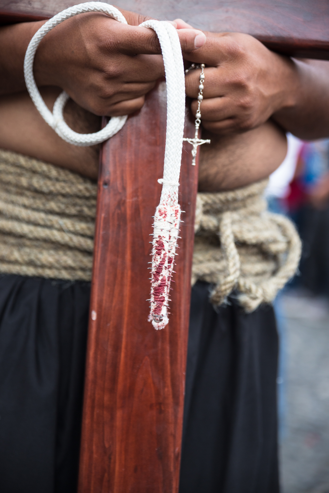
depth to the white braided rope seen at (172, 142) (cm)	49.2
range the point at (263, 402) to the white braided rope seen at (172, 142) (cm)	39.9
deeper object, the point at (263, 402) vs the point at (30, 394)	point at (263, 402)
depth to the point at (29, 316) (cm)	63.1
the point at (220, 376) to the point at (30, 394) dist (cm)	23.3
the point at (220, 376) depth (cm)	69.5
